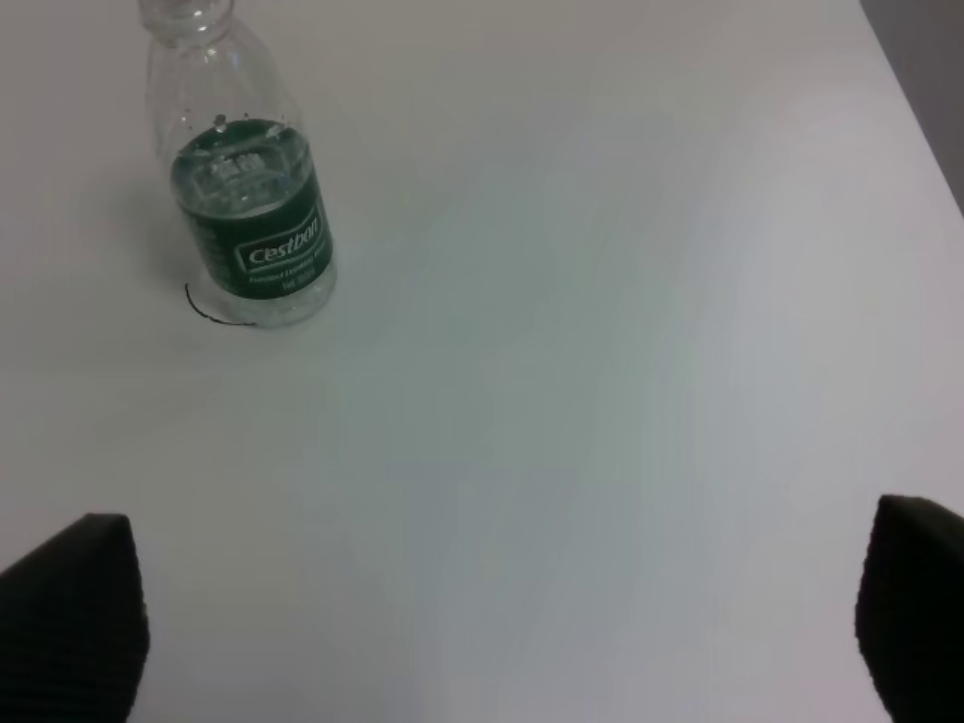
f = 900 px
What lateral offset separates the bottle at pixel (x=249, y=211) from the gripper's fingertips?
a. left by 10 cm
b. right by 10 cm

a

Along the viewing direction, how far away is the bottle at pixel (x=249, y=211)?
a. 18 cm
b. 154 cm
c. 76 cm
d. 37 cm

d

